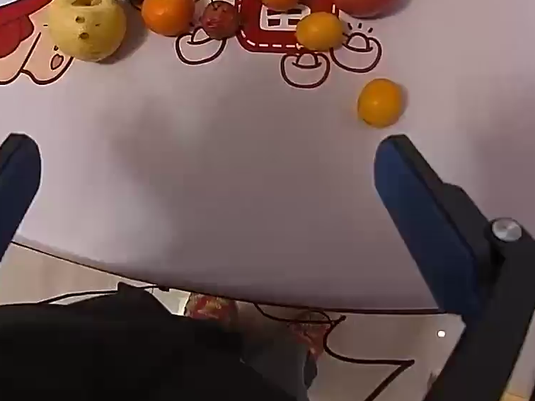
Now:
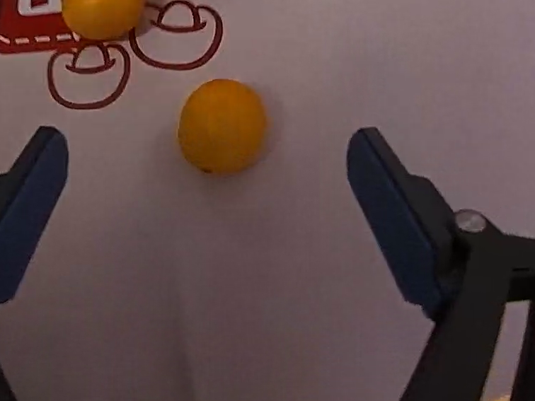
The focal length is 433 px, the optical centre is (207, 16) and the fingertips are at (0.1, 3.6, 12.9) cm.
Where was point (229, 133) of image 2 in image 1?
[382, 107]
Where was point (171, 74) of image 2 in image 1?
[353, 74]
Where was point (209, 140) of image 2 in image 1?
[372, 110]
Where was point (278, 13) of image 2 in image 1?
[413, 46]
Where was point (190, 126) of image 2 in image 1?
[363, 102]
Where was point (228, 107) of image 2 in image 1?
[383, 93]
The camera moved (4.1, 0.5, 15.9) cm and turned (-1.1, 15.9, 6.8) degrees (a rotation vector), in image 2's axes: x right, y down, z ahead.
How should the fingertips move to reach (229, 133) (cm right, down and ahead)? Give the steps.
Same point in image 1: (382, 107)
Lens distortion: large, but it has little effect on this depth
With the camera's turn undone = (382, 107) rotated by (1.1, -15.9, -6.8) degrees = (261, 79)
Parallax in y = 79 − 133 = -54 px
Pixels from centre = 79 − 16 = 63 px
Depth = (focal length × move down − pixels from centre × move ahead) ÷ parallax = (433 × 0.5 − 63 × 15.9) ÷ (-54) = (216.5 − 1001.7) ÷ (-54) = -785.2 ÷ (-54) = 14.5 cm
Right of the camera = (x − centre x) × depth ÷ focal length = (229 − 207) × 14.5 ÷ 433 = 0.7 cm
Down from the camera = (y − centre y) × depth ÷ focal length = (133 − 16) × 14.5 ÷ 433 = 3.9 cm
From the fingertips = (right, down, depth) − fingertips = (0.7, 3.9, 14.5) − (0.1, 3.6, 12.9) = (0.6, 0.3, 1.6) cm
Between the fingers? maybe
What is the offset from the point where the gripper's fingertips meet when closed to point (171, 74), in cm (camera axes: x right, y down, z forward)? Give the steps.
Same point in image 1: (353, 74)
Lens distortion: too large to triangulate
Depth ≈ 18.8 cm
Right of the camera = (x − centre x) × depth ÷ focal length = (171 − 207) × 18.8 ÷ 433 = -1.6 cm
Down from the camera = (y − centre y) × depth ÷ focal length = (74 − 16) × 18.8 ÷ 433 = 2.5 cm
From the fingertips = (right, down, depth) − fingertips = (-1.6, 2.5, 18.8) − (0.1, 3.6, 12.9) = (-1.7, -1.1, 5.9) cm
Between the fingers? no
